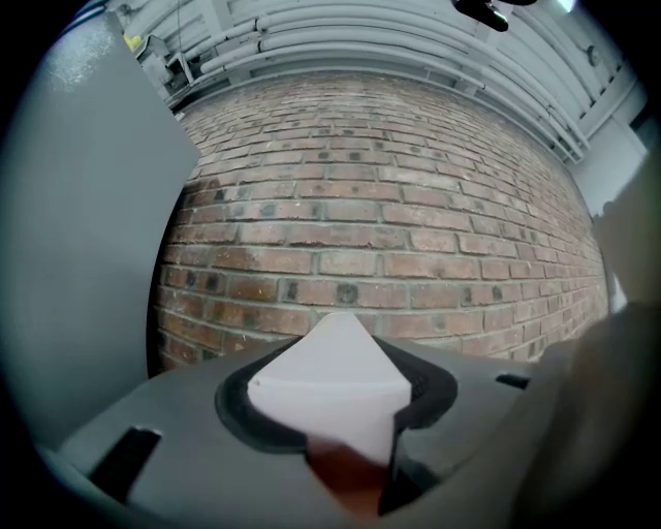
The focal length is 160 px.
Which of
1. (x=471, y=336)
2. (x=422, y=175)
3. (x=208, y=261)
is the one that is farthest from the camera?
(x=422, y=175)

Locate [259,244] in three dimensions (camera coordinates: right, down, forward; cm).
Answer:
(-15.4, -3.7, 31.0)

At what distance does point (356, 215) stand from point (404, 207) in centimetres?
11.3

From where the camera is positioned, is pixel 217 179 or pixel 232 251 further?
pixel 217 179

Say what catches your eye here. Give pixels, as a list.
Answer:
- folder [328, 380]

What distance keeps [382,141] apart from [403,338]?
516 millimetres

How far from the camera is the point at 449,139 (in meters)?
0.394

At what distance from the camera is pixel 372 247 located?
0.300 metres

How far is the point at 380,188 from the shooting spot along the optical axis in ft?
1.101

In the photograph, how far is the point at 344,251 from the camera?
0.983ft

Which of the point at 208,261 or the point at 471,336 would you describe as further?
the point at 208,261

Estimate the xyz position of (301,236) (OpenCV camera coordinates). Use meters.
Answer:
(-0.064, -0.053, 0.310)

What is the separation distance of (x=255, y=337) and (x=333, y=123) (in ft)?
2.085

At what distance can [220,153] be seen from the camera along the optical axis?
1.332 feet

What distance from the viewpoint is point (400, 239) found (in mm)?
303

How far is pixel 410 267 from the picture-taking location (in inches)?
11.31

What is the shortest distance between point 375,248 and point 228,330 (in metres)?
0.338

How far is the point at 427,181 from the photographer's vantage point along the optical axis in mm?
341
